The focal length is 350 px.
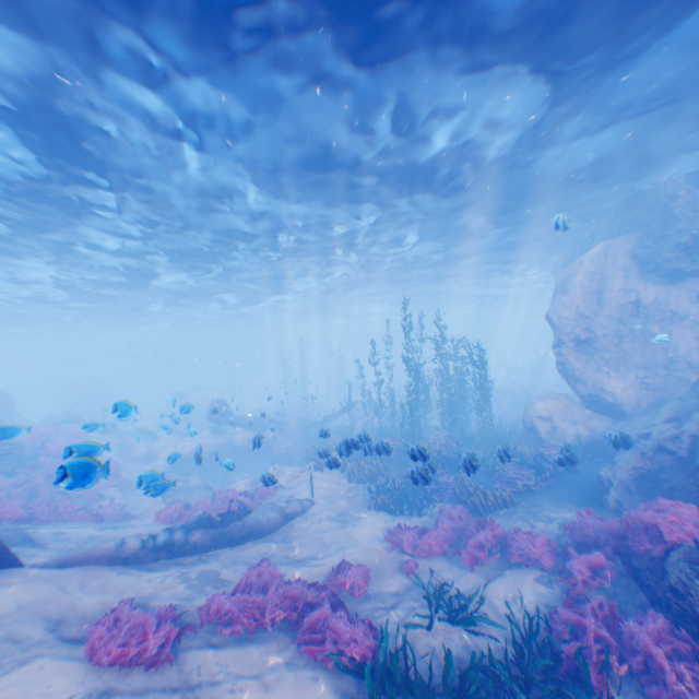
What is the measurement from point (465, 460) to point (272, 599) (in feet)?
17.6

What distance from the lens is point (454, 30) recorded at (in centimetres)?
784

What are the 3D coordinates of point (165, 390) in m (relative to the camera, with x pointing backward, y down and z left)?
(-60.19, 7.05, 31.69)

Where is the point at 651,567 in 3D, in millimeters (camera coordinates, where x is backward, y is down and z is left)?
(-6707, 4181, -5795)

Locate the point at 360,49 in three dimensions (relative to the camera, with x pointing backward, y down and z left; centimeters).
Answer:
(-818, -702, -27)

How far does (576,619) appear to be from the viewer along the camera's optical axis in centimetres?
625

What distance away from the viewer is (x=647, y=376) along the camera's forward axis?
573 inches

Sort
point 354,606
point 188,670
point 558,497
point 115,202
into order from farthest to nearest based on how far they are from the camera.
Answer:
point 115,202
point 558,497
point 354,606
point 188,670

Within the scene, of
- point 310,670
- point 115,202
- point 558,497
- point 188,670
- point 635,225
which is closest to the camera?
point 188,670

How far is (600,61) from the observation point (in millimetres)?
8938

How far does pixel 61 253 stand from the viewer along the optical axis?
20.1 metres

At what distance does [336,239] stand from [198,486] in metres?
14.7

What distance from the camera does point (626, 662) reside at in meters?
5.72

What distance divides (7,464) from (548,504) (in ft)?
75.0

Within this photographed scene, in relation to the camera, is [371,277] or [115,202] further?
[371,277]

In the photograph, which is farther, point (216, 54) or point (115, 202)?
point (115, 202)

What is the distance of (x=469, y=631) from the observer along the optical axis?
693 centimetres

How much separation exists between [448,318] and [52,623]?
63.8 metres

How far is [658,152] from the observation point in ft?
43.6

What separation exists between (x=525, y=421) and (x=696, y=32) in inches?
537

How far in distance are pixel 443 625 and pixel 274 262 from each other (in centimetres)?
2184

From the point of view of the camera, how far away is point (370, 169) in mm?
13297

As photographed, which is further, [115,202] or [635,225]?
[635,225]
